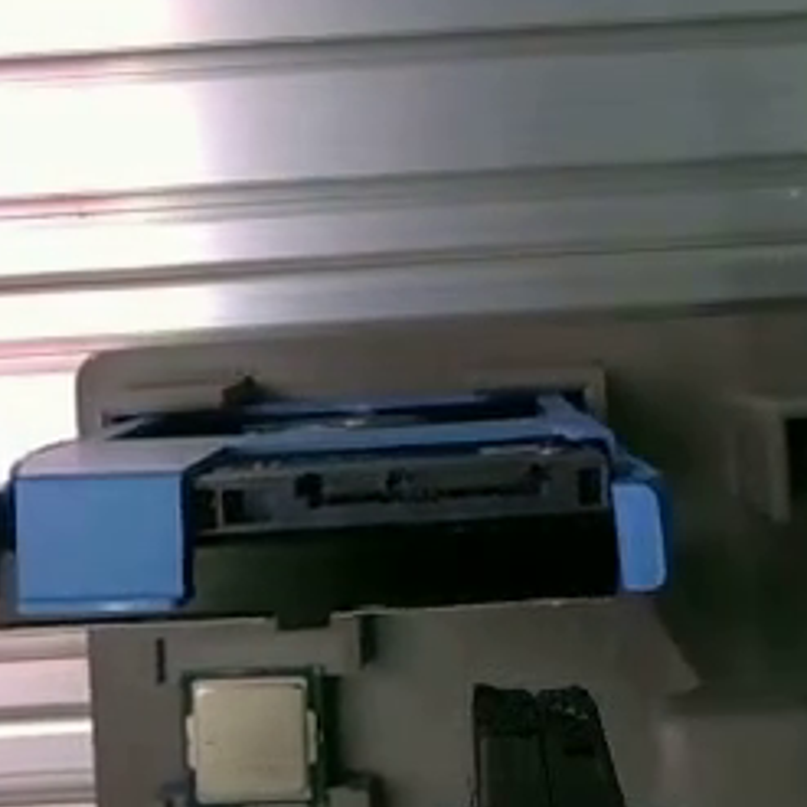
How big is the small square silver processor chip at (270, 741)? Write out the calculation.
Real size: about 3.4 cm
Endpoints: (187, 741), (318, 741)
Size in the image = 318 - 187 = 131 px
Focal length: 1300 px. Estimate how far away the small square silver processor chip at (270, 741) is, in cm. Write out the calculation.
Depth = focal length * real size / size in the image = 1300 * 3.4 / 131 = 33.7 cm
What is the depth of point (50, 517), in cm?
20.0
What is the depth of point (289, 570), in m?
0.204
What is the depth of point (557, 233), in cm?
36.2
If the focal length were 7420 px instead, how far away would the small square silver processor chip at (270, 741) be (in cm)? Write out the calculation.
Depth = focal length * real size / size in the image = 7420 * 3.4 / 131 = 192.6 cm
